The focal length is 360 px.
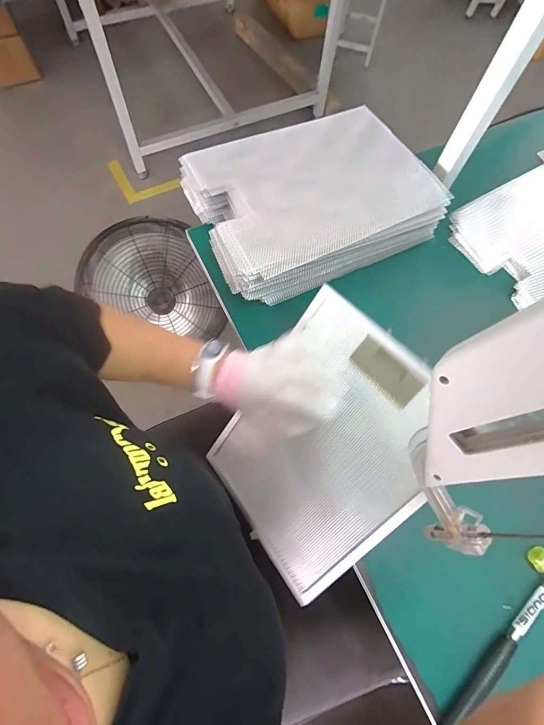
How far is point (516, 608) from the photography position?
0.442 meters

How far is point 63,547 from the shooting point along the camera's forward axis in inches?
8.23

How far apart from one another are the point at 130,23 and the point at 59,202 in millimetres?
1093

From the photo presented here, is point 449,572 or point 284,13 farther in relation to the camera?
point 284,13

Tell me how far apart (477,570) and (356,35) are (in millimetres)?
2412

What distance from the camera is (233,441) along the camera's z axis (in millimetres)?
574

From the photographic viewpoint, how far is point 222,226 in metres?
0.522

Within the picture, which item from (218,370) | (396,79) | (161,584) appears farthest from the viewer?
(396,79)

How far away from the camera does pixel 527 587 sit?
44.9cm

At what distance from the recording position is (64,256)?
1627 millimetres

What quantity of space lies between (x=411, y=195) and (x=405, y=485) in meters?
0.417

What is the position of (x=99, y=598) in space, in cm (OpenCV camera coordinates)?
(-10.0, 13.7, 21.1)

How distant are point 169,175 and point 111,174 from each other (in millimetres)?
251

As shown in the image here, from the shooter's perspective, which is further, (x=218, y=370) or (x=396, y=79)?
(x=396, y=79)

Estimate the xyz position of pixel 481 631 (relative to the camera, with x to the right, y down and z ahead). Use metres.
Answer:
(0.258, 0.332, 0.449)

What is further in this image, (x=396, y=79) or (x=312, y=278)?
(x=396, y=79)

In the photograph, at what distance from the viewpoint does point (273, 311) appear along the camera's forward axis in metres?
0.592

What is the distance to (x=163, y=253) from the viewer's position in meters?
1.059

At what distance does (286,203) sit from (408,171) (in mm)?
200

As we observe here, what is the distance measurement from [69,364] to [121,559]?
0.511ft

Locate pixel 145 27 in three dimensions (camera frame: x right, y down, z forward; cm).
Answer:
(-64.8, -172.4, 187.1)

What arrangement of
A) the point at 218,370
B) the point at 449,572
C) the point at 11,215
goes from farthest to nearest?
the point at 11,215
the point at 449,572
the point at 218,370

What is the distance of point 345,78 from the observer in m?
1.770
